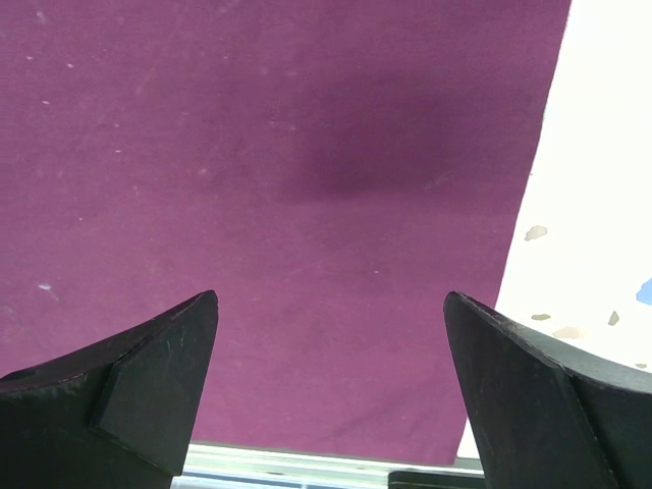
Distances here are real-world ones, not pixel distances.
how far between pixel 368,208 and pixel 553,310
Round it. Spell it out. four inches
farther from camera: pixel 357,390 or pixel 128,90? pixel 357,390
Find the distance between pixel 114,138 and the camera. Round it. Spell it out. seven inches
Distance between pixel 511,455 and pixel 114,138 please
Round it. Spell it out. seven inches
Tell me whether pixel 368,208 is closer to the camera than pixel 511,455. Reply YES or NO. NO
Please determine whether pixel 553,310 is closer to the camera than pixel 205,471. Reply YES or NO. YES
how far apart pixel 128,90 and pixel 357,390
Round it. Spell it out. nine inches
